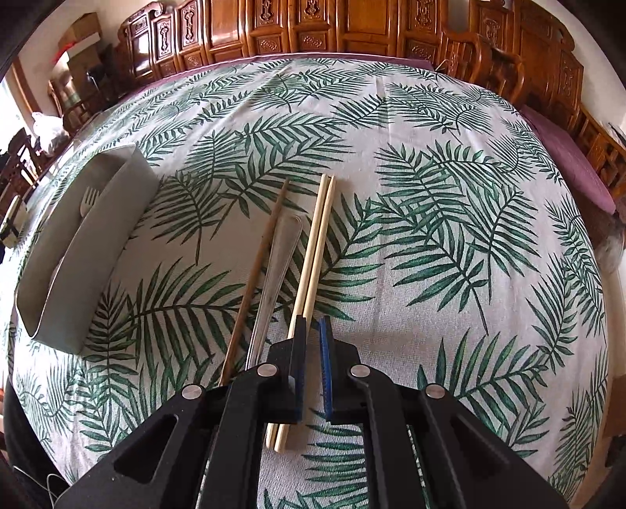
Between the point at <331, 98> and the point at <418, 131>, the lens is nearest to the point at <418, 131>.
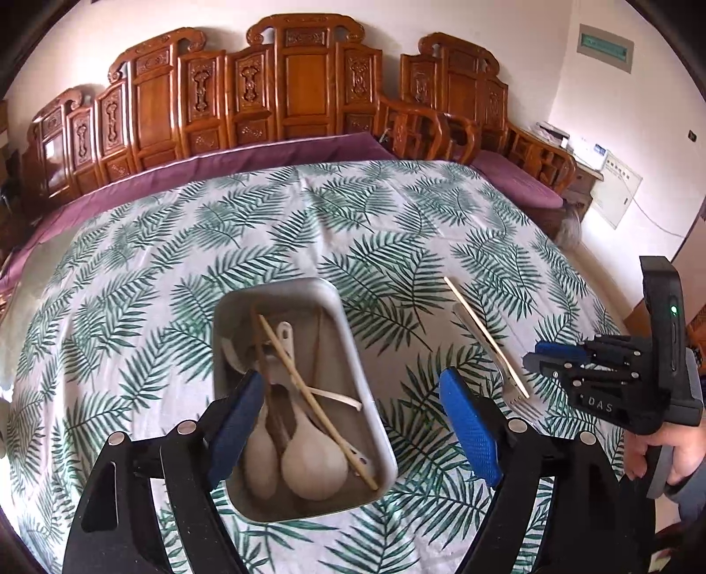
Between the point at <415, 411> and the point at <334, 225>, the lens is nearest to the point at <415, 411>.
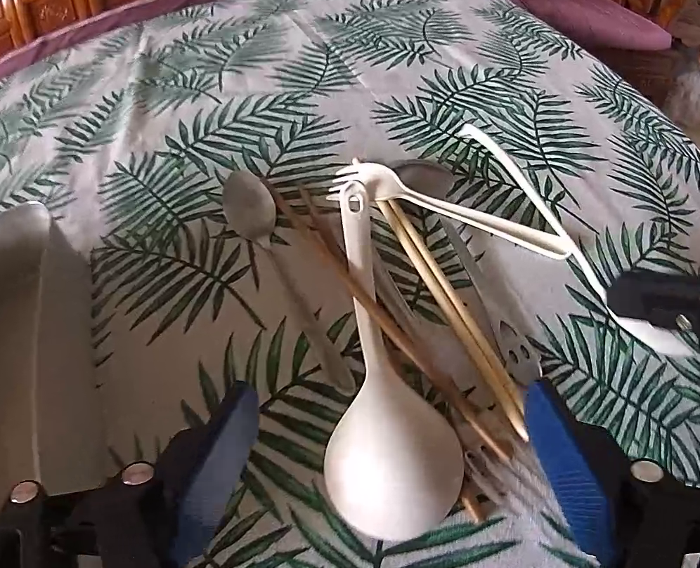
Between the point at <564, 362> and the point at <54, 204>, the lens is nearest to the point at <564, 362>.
